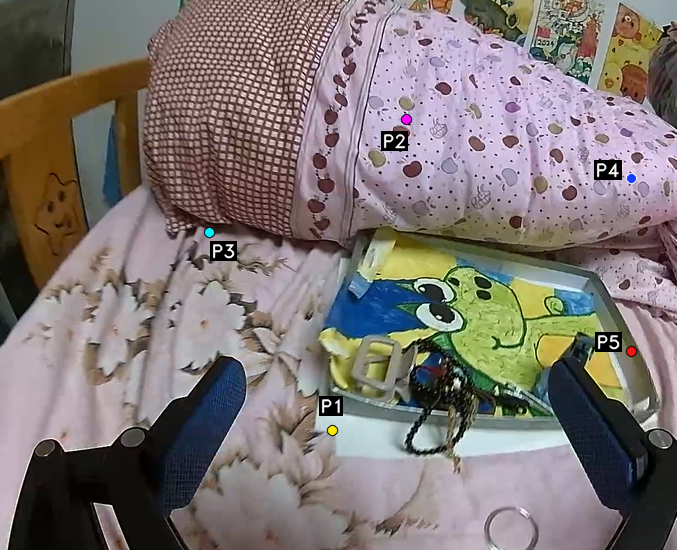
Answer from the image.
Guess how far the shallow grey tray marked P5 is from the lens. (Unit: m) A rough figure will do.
0.32 m
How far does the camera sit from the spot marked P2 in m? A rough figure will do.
0.38 m
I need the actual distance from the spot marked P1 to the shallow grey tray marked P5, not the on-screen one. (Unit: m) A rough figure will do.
0.36 m
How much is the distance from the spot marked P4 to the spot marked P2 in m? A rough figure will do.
0.29 m
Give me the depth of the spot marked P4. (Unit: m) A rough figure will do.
0.32 m
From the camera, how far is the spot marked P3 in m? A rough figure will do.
0.47 m
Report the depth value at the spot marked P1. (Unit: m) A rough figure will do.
0.28 m
